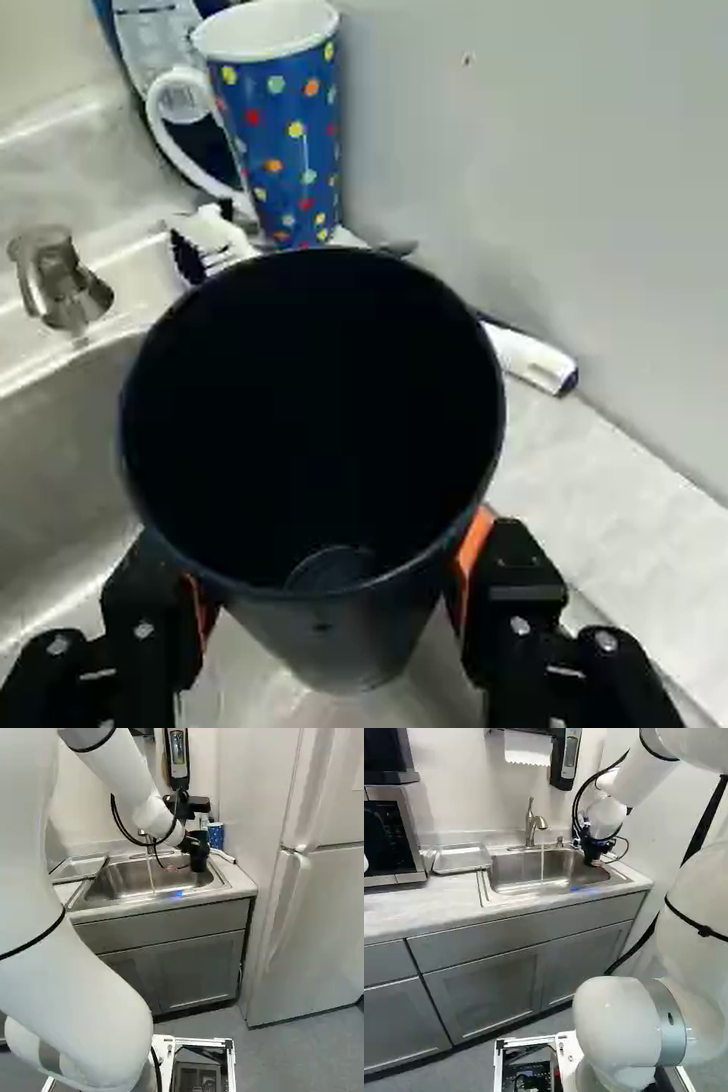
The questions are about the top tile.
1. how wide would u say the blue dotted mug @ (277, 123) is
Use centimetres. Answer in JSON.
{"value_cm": 12.4}
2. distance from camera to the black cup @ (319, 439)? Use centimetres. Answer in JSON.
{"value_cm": 16.8}
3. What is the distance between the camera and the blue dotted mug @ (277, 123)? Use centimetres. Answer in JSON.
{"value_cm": 30.9}
